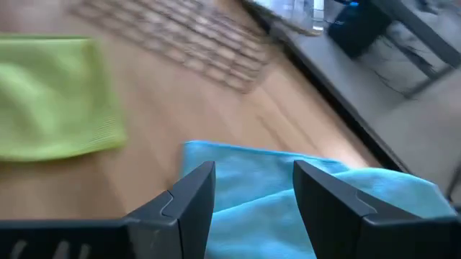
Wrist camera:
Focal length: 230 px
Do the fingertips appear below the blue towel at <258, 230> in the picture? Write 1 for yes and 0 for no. 0
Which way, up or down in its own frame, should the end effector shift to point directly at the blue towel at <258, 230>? down
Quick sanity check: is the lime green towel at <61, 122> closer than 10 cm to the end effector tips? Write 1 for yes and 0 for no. 0
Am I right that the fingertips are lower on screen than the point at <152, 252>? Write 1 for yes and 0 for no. 0
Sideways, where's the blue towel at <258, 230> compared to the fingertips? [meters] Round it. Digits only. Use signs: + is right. 0.01
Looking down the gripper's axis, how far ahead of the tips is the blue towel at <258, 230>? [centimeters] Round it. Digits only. 7
